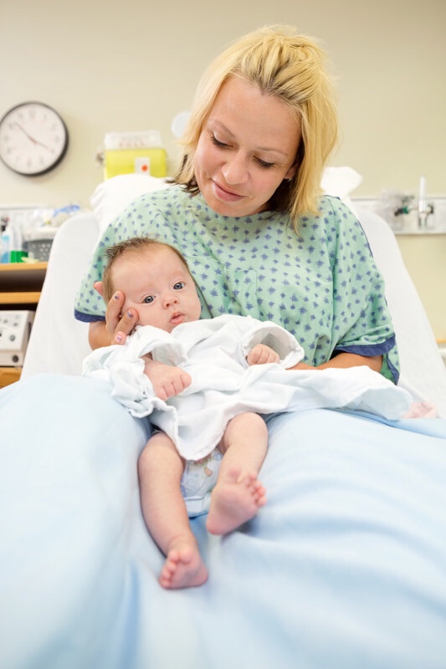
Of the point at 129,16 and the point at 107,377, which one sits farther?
the point at 129,16

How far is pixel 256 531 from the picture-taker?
675 millimetres

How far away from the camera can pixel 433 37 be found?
3039 mm

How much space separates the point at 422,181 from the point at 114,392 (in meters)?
2.47

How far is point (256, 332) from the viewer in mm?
1061

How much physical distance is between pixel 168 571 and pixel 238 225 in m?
0.89

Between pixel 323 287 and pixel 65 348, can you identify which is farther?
pixel 65 348

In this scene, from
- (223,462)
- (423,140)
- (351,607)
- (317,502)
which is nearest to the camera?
(351,607)

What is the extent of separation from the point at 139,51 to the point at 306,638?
127 inches

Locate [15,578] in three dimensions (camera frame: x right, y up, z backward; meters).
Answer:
(-0.17, -0.20, -0.49)

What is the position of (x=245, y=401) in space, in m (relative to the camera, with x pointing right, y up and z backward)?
(0.03, -0.10, -0.89)

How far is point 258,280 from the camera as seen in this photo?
1.27m

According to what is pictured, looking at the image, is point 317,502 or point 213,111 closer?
point 317,502

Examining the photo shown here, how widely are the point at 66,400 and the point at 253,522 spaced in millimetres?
286

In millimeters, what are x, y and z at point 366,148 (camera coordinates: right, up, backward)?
(730, 944, -3072)

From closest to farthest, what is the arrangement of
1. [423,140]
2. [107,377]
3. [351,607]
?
[351,607]
[107,377]
[423,140]

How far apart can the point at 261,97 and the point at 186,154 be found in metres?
0.32

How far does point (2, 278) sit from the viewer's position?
2633 mm

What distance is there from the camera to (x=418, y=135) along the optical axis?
3.05 metres

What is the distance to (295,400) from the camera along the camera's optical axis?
93 cm

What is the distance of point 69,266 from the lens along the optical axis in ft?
6.10

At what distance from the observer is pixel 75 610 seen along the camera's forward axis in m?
0.48

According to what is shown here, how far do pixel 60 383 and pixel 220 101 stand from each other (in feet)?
2.26
